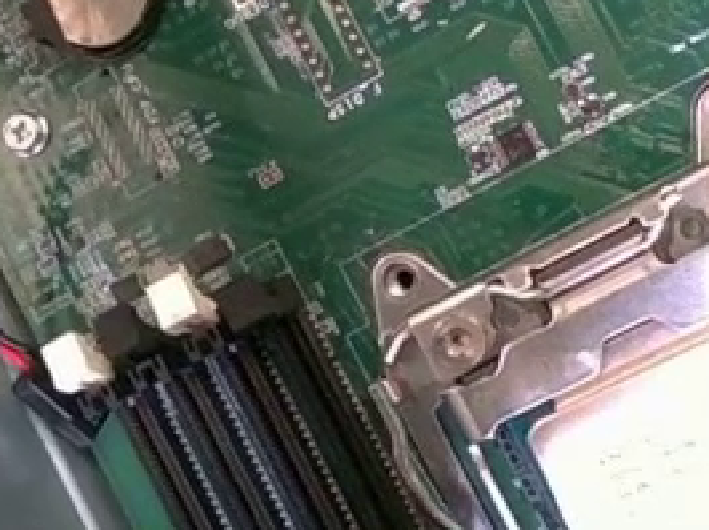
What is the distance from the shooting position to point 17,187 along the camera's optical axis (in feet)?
0.601

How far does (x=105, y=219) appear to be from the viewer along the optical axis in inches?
7.09

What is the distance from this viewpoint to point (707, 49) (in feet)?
0.515

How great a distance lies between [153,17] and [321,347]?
0.061m

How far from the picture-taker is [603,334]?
156mm

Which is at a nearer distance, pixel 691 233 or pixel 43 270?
pixel 691 233

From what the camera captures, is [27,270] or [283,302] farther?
[27,270]

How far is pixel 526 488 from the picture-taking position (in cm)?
16.1

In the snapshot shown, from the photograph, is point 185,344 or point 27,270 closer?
point 185,344

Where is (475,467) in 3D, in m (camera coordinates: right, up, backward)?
(0.019, -0.031, -0.163)

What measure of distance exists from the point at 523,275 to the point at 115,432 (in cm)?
7.4

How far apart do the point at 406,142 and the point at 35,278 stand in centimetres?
7.0

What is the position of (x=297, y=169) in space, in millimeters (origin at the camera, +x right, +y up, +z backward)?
(-9, 16, -172)

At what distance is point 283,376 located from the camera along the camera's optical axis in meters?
0.172

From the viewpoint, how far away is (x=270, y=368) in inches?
6.83

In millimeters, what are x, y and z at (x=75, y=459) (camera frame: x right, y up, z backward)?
(-48, -33, -178)

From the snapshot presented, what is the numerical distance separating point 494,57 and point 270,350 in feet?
0.193

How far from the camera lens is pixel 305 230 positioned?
6.79 inches

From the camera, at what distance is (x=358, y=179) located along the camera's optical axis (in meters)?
0.170

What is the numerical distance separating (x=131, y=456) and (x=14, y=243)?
0.043 meters
